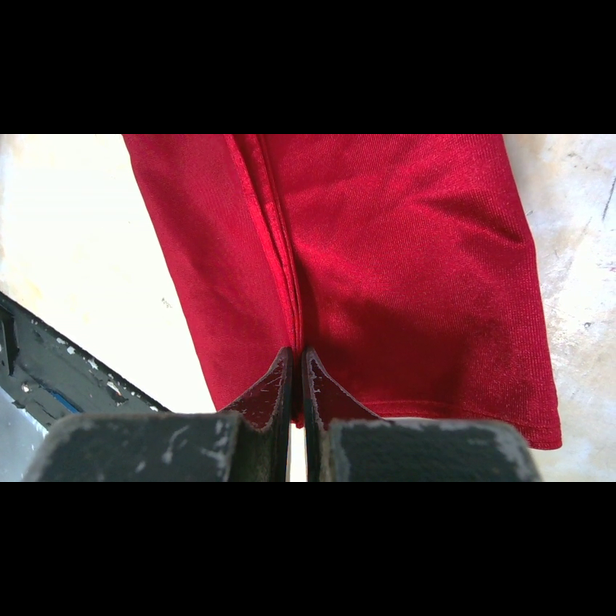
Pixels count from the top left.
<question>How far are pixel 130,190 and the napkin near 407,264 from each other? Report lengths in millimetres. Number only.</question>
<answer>172</answer>
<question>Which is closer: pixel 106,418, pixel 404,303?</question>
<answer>pixel 106,418</answer>
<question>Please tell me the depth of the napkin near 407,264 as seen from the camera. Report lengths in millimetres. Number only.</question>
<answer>118</answer>
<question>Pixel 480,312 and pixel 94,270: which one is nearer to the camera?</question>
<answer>pixel 480,312</answer>
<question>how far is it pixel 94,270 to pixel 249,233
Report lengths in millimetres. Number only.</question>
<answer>152</answer>
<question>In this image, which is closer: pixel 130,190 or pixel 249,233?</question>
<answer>pixel 249,233</answer>
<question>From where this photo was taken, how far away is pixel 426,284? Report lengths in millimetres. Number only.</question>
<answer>116</answer>
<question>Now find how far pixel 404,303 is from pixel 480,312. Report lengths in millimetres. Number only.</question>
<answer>26</answer>
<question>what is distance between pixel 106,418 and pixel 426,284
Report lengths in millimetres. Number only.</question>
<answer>107</answer>
